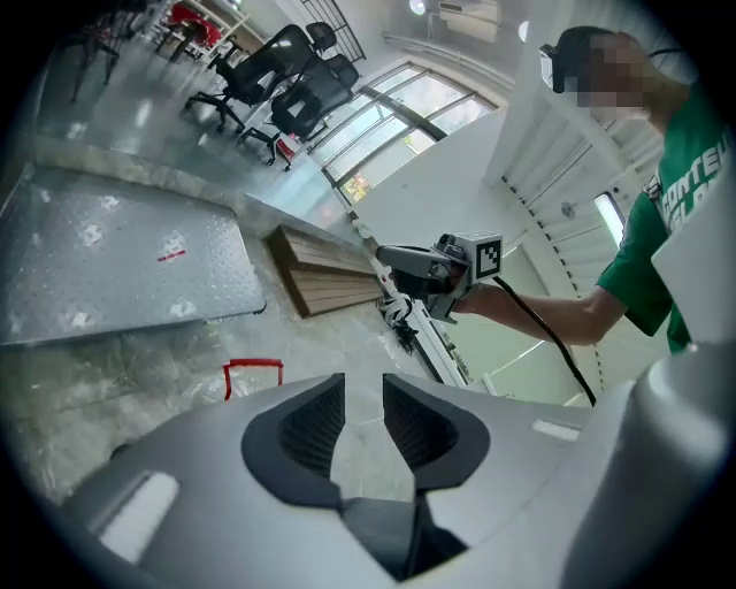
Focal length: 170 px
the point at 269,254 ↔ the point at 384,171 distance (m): 3.38
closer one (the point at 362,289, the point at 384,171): point at 362,289
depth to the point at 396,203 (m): 2.95
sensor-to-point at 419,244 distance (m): 2.85
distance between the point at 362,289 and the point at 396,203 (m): 1.89
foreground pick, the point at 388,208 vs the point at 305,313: point at 305,313
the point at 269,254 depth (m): 1.16
